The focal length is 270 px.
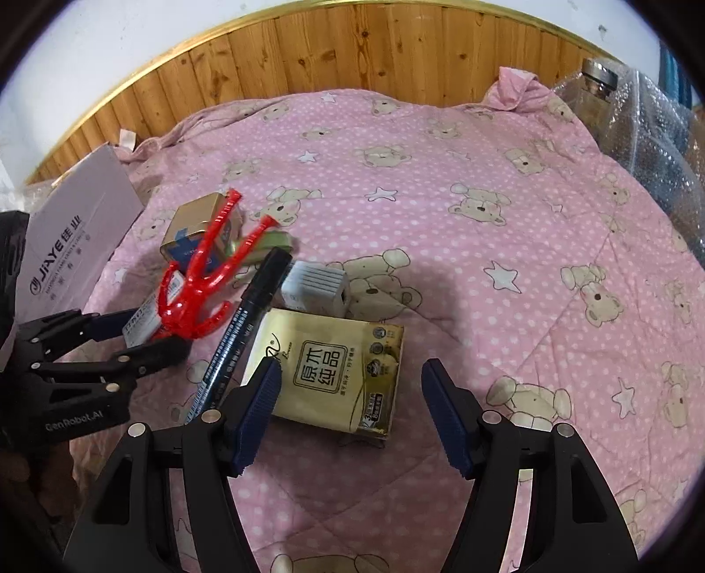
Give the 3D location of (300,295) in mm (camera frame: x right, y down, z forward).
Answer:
(-25, 1, 144)

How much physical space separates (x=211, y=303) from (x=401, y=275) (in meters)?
0.136

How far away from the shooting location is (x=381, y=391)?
111mm

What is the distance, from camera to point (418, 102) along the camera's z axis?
38.6cm

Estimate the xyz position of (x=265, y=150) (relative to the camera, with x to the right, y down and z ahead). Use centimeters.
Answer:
(-11.6, -19.8, 33.0)

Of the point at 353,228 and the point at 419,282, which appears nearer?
the point at 419,282

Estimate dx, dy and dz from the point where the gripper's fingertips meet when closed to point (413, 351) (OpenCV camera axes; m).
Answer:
(0.035, -0.004, 0.015)

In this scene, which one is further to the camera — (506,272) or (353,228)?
(353,228)

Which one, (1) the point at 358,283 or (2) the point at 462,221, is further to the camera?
(2) the point at 462,221

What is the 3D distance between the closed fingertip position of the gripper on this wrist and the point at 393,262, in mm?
84

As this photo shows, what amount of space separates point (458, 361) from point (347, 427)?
0.233ft

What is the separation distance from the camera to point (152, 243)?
243 mm

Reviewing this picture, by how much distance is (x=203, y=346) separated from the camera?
161 mm

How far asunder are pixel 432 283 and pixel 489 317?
43 mm

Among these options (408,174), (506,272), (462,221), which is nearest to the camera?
(506,272)

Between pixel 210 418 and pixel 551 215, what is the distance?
0.287 meters

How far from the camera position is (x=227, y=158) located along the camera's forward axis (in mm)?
333

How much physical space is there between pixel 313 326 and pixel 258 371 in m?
0.039

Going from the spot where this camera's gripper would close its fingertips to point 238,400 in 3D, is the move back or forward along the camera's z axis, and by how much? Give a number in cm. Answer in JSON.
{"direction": "back", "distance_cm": 4.6}

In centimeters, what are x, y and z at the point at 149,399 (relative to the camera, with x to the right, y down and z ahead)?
(-13.7, 7.3, 13.9)

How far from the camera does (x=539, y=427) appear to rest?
0.343ft

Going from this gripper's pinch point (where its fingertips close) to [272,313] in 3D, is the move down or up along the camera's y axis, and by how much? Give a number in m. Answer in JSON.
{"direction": "up", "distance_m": 0.026}

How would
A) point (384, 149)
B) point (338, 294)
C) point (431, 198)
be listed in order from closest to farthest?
point (338, 294) < point (431, 198) < point (384, 149)

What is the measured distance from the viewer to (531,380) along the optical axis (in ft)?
0.400

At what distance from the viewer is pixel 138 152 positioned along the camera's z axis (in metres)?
0.430

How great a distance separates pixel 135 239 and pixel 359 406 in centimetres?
33.0

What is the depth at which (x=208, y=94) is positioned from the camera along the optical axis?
15.01 inches
